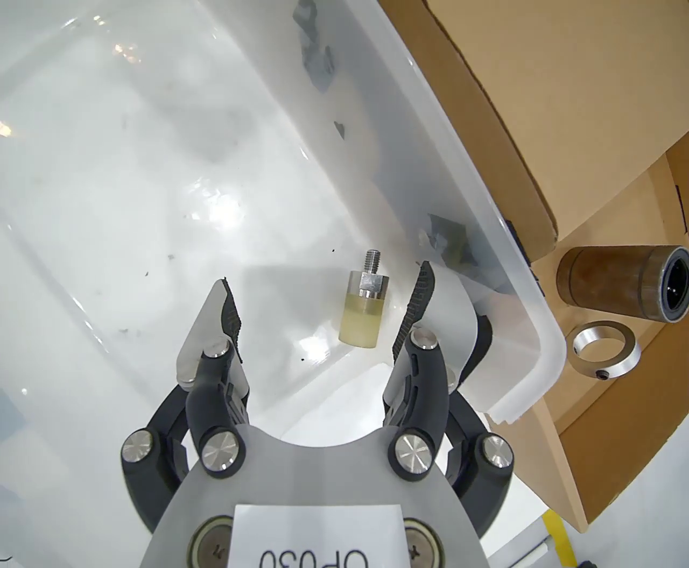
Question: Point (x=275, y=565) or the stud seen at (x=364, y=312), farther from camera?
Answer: The stud seen at (x=364, y=312)

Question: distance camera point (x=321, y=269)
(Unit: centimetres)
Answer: 17.0 cm

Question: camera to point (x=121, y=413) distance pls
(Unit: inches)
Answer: 6.4 in

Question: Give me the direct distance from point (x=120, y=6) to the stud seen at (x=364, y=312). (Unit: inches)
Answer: 9.1 in

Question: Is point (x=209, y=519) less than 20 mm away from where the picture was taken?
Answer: No

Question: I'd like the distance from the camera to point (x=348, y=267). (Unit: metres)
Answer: 0.172 m

